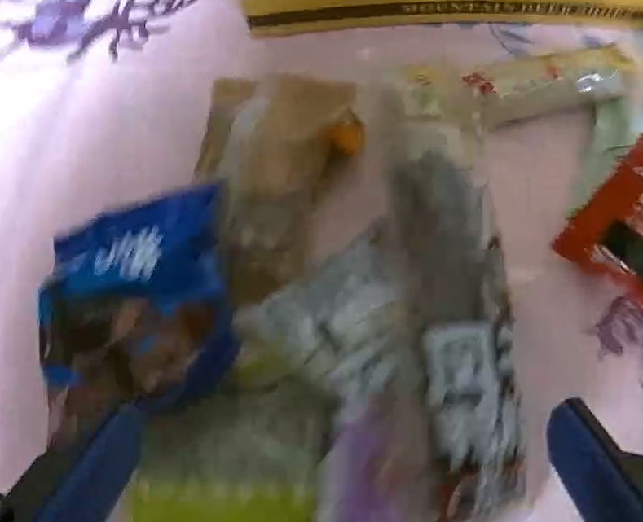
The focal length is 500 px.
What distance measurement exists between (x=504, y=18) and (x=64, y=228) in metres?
0.266

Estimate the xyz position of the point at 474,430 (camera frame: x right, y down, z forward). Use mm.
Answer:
(41, 46, 127)

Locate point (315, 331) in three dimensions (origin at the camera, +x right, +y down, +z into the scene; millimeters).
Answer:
(-2, 22, 153)

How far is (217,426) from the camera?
0.546ft

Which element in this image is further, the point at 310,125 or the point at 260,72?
the point at 260,72

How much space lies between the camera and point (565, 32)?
245mm

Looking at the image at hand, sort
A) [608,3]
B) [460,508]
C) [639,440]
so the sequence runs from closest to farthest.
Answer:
[460,508]
[639,440]
[608,3]

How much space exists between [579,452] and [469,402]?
0.044m

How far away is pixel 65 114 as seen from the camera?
0.898 feet

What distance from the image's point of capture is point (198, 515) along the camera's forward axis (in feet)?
0.495

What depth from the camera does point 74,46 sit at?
307mm

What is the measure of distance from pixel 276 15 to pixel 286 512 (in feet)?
0.804

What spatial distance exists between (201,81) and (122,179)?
0.072 meters

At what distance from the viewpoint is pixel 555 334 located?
0.177 m

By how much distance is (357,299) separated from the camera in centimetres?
14.9

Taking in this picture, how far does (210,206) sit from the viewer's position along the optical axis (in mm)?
176

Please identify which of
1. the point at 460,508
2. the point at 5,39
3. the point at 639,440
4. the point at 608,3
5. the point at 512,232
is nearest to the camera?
the point at 460,508

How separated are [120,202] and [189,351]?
0.113 metres

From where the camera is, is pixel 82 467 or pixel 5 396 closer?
pixel 82 467

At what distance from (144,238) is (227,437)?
0.076 metres

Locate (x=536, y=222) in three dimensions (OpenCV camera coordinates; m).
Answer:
(0.091, -0.016, 0.198)

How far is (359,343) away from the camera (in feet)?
0.486

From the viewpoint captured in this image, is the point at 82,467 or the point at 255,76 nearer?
the point at 82,467
